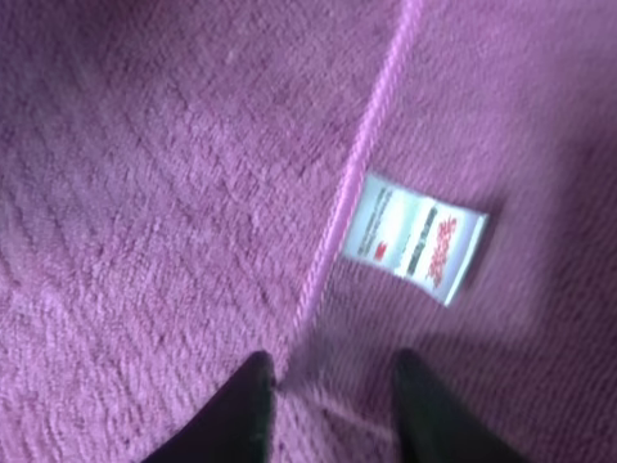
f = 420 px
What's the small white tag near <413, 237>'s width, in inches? The span of the small white tag near <413, 237> from edge to edge is 0.9 inches.
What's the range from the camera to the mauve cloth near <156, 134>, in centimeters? The distance between the lens and the mauve cloth near <156, 134> is 11.0 centimeters.
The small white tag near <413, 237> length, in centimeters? Taking its longest dimension, the small white tag near <413, 237> measures about 3.3 centimeters.
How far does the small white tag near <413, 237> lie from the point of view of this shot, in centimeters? Seen from the camera, the small white tag near <413, 237> lies at a depth of 10.9 centimeters.
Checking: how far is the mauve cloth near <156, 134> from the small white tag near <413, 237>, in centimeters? The actual distance between the mauve cloth near <156, 134> and the small white tag near <413, 237> is close to 7.3 centimeters.
